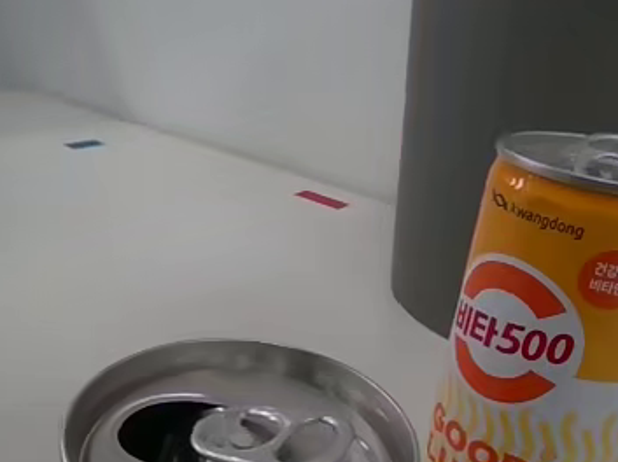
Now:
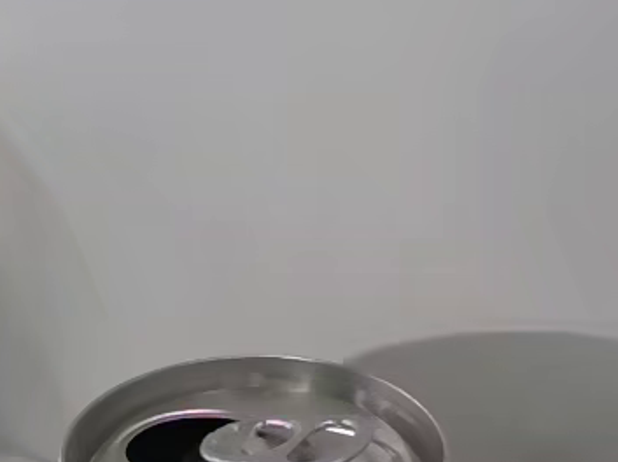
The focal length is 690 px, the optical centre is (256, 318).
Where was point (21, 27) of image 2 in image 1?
out of view
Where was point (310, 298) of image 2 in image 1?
out of view
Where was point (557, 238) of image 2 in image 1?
out of view
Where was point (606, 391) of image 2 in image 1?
out of view
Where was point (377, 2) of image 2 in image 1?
out of view
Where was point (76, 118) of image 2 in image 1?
out of view
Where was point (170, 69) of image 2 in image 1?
out of view
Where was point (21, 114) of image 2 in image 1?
out of view
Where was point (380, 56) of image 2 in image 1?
out of view
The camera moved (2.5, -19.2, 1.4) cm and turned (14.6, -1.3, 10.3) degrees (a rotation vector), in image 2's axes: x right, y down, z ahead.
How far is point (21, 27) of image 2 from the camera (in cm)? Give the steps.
In image 1: out of view, so can't triangulate
Depth by eye ≈ 68.4 cm
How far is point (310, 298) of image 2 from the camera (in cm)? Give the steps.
In image 1: out of view, so can't triangulate
Depth by eye ≈ 52.6 cm
